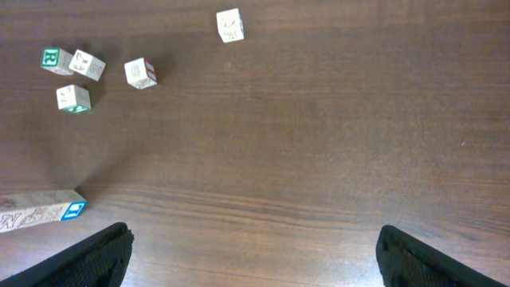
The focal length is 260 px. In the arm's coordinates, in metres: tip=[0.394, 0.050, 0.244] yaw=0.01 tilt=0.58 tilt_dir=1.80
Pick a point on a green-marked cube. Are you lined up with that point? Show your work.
Green-marked cube: at (73, 99)
Going straight down, the gripper lands at: (279, 194)
Offset right in the image ~ -0.297 m
Offset up in the image ~ 0.132 m
Image right, in the arm's axes = (cos(yaw), sin(yaw)) = (cos(0.01), sin(0.01)) = (1.000, 0.010)
Image up, in the arm's axes = (-sin(yaw), cos(yaw)) = (-0.010, 1.000)
Move = offset right * image right + offset up * image up = -0.297 * (1.000, 0.010) + 0.132 * (-0.010, 1.000) = (-0.298, 0.129) m
New position = tip + move = (0.394, 0.050) + (-0.298, 0.129) = (0.096, 0.179) m
Distance to move = sqrt((-0.298)**2 + 0.129**2) = 0.325 m
Lined up (within 0.02 m)? 0.325 >= 0.02, so no
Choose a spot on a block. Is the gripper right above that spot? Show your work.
Block: at (34, 208)
Going straight down, the gripper lands at: (279, 194)
Offset right in the image ~ -0.289 m
Offset up in the image ~ -0.017 m
Image right, in the arm's axes = (cos(yaw), sin(yaw)) = (cos(0.01), sin(0.01)) = (1.000, 0.010)
Image up, in the arm's axes = (-sin(yaw), cos(yaw)) = (-0.010, 1.000)
Move = offset right * image right + offset up * image up = -0.289 * (1.000, 0.010) + (-0.017) * (-0.010, 1.000) = (-0.289, -0.020) m
New position = tip + move = (0.394, 0.050) + (-0.289, -0.020) = (0.105, 0.030) m
Distance to move = sqrt((-0.289)**2 + (-0.020)**2) = 0.290 m
Lined up (within 0.02 m)? 0.290 >= 0.02, so no
